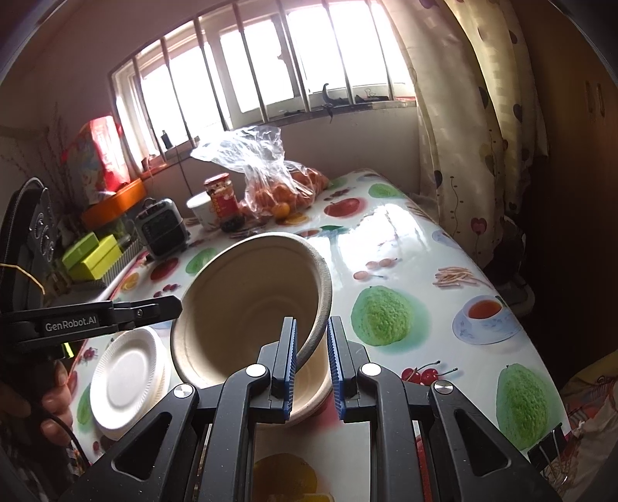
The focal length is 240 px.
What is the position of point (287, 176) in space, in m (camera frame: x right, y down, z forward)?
(-0.049, -0.205, 0.539)

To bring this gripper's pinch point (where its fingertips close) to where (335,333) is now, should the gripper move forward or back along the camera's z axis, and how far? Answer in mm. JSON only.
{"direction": "back", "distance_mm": 25}

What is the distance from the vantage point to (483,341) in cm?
18.9

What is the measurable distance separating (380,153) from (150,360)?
0.796 meters

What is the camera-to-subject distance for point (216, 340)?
0.179 m

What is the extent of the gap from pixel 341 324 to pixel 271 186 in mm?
483

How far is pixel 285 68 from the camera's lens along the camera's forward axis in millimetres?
623

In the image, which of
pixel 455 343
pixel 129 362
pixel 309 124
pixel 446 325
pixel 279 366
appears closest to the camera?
pixel 279 366

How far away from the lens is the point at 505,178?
1.403 ft

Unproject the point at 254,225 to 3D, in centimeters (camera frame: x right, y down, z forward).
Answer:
(-12.9, -8.9, 55.3)

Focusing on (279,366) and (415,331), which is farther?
(415,331)

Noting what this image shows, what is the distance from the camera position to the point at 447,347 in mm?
202

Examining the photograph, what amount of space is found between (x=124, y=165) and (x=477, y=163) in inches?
44.75

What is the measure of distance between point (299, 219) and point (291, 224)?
0.025 meters

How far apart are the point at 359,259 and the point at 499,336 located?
23.0cm

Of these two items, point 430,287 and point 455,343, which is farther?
point 430,287

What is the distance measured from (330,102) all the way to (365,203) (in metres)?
0.426

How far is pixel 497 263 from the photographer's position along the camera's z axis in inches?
21.51

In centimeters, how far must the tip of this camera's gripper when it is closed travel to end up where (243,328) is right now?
8.9

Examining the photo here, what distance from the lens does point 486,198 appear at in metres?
0.414

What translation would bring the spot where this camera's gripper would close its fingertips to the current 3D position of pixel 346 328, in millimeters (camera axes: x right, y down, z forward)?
(42, 39, 135)

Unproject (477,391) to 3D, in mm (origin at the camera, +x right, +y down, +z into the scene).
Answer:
(156, 118, 153)

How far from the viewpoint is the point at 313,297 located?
16.5 cm

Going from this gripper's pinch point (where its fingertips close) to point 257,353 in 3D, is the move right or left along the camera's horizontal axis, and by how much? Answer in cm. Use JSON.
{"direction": "left", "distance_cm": 4.3}

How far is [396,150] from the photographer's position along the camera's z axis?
2.242 ft

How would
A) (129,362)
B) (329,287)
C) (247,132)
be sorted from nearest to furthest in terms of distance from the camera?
(329,287) < (129,362) < (247,132)

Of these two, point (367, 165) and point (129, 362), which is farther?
point (367, 165)
